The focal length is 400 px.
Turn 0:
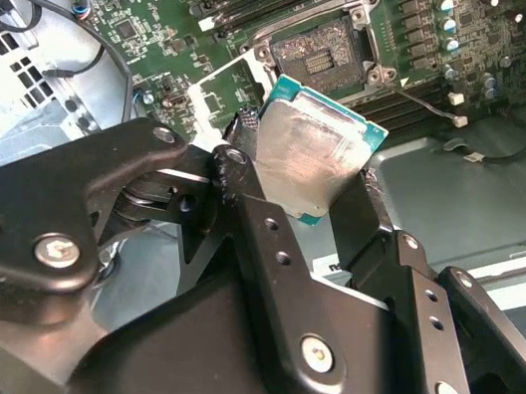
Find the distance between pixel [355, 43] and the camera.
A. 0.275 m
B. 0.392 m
A
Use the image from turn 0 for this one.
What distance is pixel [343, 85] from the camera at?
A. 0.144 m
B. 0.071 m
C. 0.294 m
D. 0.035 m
C
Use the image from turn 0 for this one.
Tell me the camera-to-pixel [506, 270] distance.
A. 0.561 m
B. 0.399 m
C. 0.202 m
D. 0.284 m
C
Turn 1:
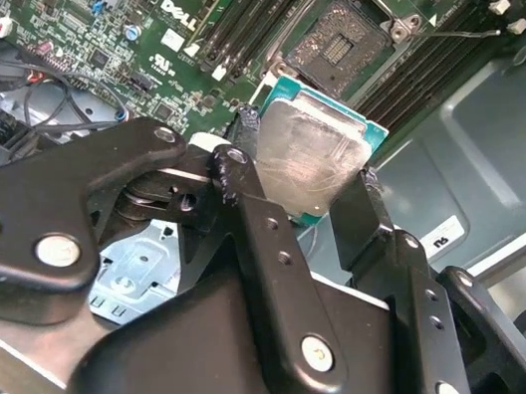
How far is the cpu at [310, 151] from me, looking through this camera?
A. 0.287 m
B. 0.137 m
B
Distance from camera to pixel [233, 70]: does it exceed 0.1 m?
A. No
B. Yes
B
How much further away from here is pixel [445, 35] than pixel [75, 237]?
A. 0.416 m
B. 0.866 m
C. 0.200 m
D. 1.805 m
C
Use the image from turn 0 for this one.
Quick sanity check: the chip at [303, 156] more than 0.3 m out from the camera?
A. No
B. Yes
A
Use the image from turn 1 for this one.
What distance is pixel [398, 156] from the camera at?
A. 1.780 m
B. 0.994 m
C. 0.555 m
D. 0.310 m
D
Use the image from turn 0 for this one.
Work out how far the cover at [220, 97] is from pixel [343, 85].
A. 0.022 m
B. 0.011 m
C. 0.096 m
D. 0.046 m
C
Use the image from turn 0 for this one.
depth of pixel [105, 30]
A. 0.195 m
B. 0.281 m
B
